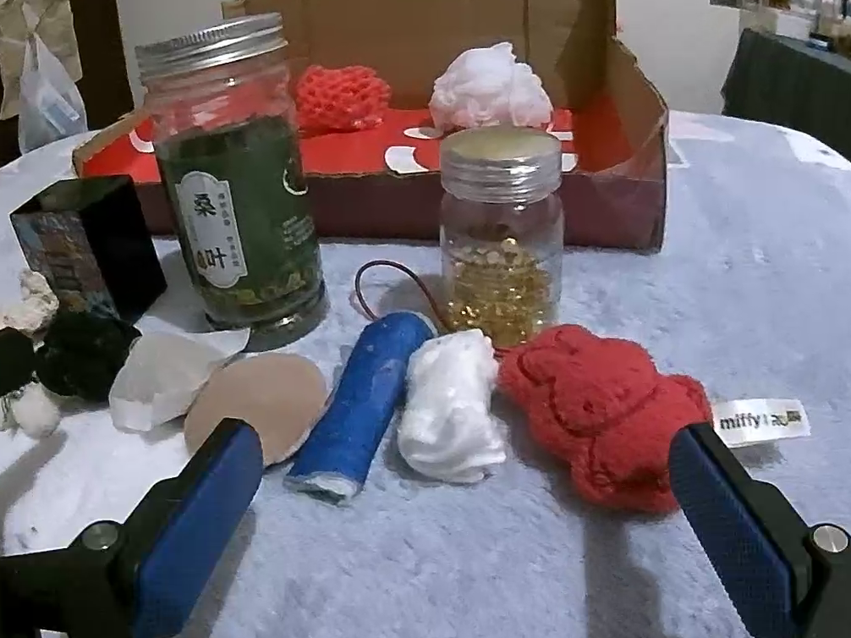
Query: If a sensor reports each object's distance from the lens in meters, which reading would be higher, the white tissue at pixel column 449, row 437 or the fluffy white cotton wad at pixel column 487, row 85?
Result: The fluffy white cotton wad
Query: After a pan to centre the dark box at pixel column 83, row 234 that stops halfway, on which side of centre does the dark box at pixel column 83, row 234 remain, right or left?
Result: Left
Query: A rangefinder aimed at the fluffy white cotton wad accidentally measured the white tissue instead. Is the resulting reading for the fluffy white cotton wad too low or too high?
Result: Too low
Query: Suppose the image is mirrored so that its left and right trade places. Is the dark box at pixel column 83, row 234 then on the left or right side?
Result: Right
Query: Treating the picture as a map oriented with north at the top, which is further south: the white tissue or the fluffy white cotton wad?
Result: The white tissue
